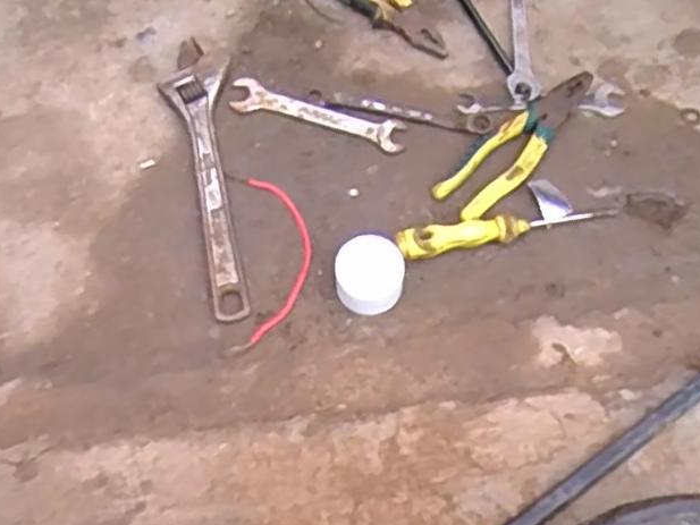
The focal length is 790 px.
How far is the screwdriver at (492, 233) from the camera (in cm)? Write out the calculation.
Opposite edges: (397, 246), (617, 210)
Real size parallel to the image plane ≈ 19.6 cm
Size in pixels = √((617 − 397)² + (246 − 210)²) = 223 px
Distance from the camera = focal length × real size / size in pixels = 790 × 19.6 / 223 = 69.4 cm
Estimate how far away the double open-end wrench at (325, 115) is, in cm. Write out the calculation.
Opposite edges: (231, 100), (402, 147)
Real size parallel to the image plane ≈ 17.2 cm
Size in pixels = √((402 − 231)² + (147 − 100)²) = 177 px
Distance from the camera = focal length × real size / size in pixels = 790 × 17.2 / 177 = 76.8 cm
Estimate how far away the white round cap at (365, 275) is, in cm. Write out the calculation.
Opposite edges: (369, 234), (369, 315)
Real size parallel to the image plane ≈ 7.0 cm
Size in pixels = 315 − 234 = 81 px
Distance from the camera = focal length × real size / size in pixels = 790 × 7.0 / 81 = 68.3 cm
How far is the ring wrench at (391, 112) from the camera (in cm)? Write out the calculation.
Opposite edges: (310, 100), (491, 126)
Real size parallel to the image plane ≈ 17.6 cm
Size in pixels = √((491 − 310)² + (126 − 100)²) = 183 px
Distance from the camera = focal length × real size / size in pixels = 790 × 17.6 / 183 = 76.0 cm
